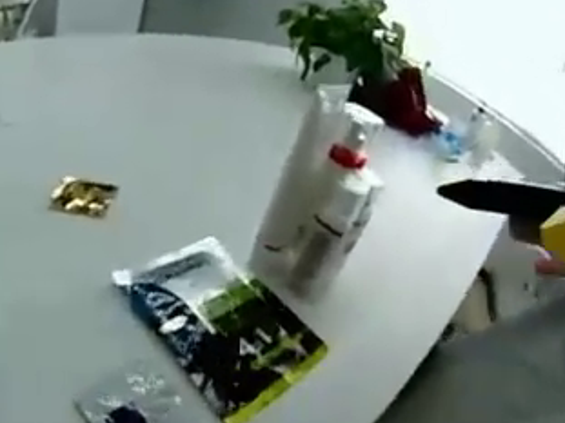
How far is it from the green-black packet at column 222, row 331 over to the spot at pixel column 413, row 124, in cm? 98.2 centimeters
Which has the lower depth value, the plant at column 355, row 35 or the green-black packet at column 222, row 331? the green-black packet
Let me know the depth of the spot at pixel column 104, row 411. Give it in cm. 20.4 centimeters
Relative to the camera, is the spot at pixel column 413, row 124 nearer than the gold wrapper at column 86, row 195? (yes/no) no
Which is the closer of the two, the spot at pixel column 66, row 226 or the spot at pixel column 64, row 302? the spot at pixel column 64, row 302
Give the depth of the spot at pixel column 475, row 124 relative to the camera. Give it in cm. 141.3 centimeters
